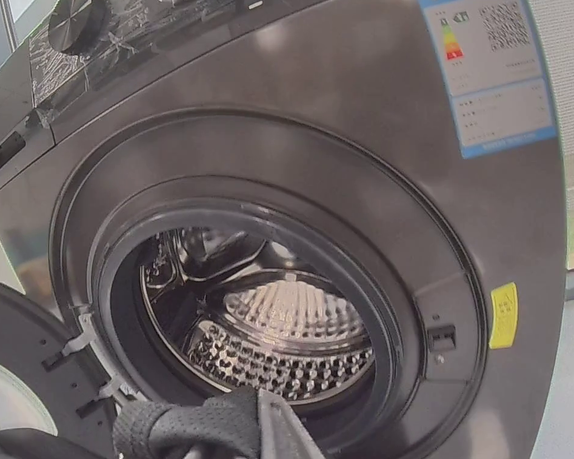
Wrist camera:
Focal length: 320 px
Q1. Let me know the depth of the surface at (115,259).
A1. 27.7 centimetres

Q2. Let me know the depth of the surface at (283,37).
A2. 17.4 centimetres

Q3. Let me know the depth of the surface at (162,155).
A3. 23.0 centimetres

